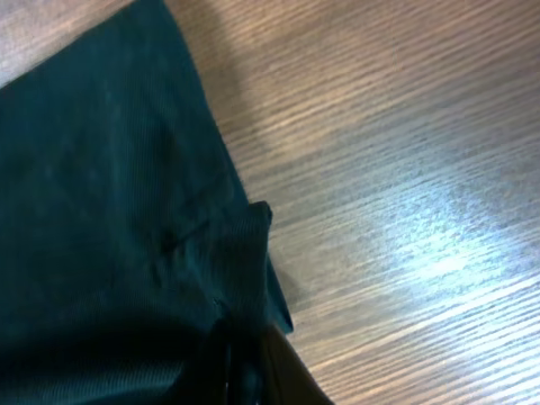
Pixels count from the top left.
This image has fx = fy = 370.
At what distance from the camera does the point at (357, 303) appear (mm)? Answer: 204
Hey, which is nearer the camera, the point at (50, 87) or the point at (179, 295)? Answer: point at (50, 87)
Is the point at (96, 241) or is the point at (45, 69) the farther one from the camera? Answer: point at (96, 241)
Depth reading at the point at (17, 101) (mm)? Answer: 148
What is the distance between the camera and the point at (195, 149) (mm)? Answer: 165
I'm wondering how far the point at (96, 241) is from the point at (45, 69). Give it in mm. Answer: 80
